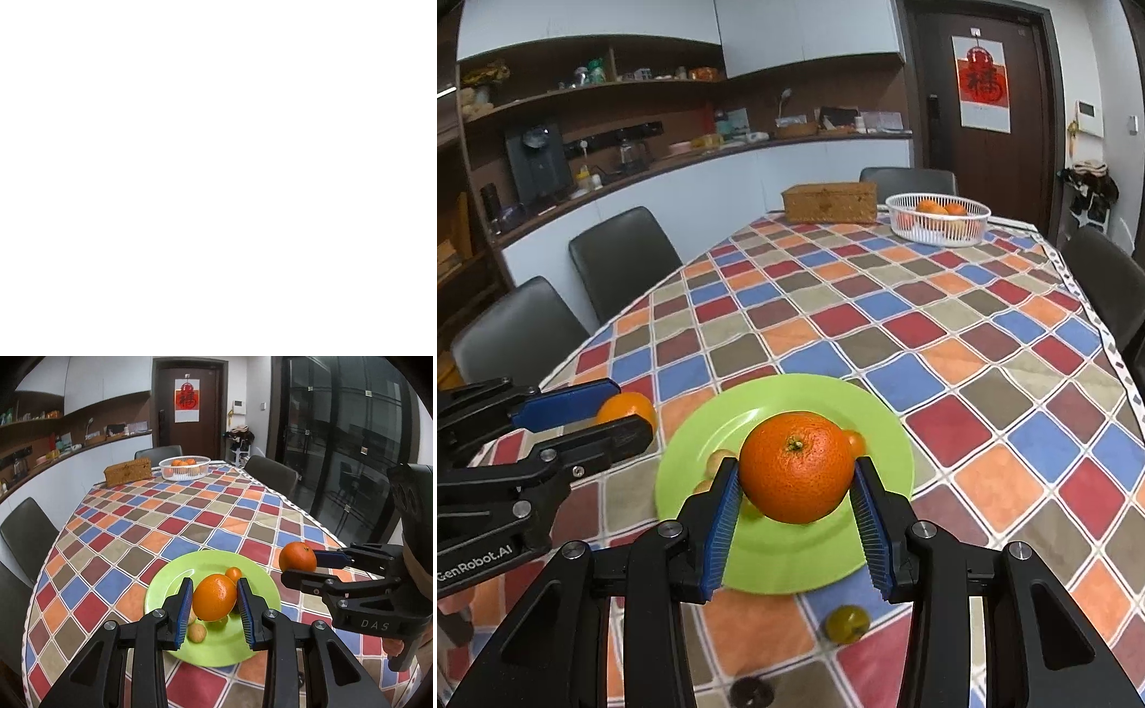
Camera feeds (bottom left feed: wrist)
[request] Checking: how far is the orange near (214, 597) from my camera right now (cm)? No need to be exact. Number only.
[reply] 11
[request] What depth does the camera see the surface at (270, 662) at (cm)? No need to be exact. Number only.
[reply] 5
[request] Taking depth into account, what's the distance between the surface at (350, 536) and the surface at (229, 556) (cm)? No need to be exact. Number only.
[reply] 128
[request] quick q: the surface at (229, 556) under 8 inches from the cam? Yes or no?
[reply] No.
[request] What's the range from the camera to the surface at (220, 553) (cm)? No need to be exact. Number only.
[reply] 33
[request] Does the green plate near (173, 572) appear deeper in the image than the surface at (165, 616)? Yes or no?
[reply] Yes.
